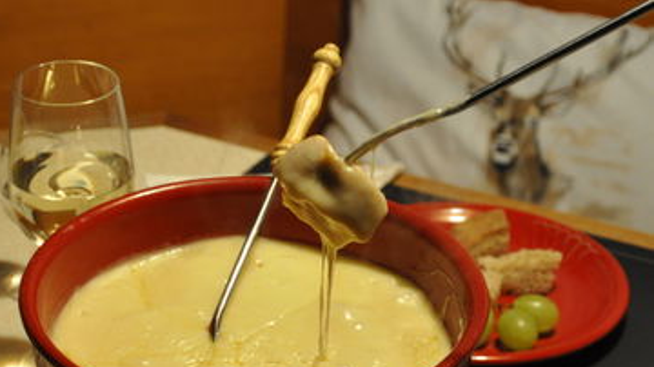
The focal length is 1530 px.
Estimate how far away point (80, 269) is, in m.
0.709
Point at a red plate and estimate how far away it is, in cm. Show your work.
Position in the image: (574, 282)
Endpoints: (424, 202), (611, 329)
Size in pixels = √((611 − 424)² + (329 − 202)²) = 226 px
Actual size ≈ 14.0 cm
Distance from the camera = focal length × actual size / size in pixels = 1530 × 14.0 / 226 = 94.8 cm
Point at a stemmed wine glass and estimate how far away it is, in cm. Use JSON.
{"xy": [62, 151], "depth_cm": 88.6}
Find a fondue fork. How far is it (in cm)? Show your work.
Position in the image: (291, 135)
Endpoints: (211, 335), (335, 44)
Size in pixels = √((335 − 211)² + (335 − 44)²) = 316 px
Actual size ≈ 14.8 cm
Distance from the camera = focal length × actual size / size in pixels = 1530 × 14.8 / 316 = 71.7 cm
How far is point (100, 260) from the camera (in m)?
0.719
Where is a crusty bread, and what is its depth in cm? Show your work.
Position in the image: (524, 269)
Endpoints: (482, 269), (558, 267)
Size in pixels = √((558 − 482)² + (269 − 267)²) = 76 px
Actual size ≈ 4.7 cm
Distance from the camera = focal length × actual size / size in pixels = 1530 × 4.7 / 76 = 94.6 cm
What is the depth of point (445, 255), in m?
0.681
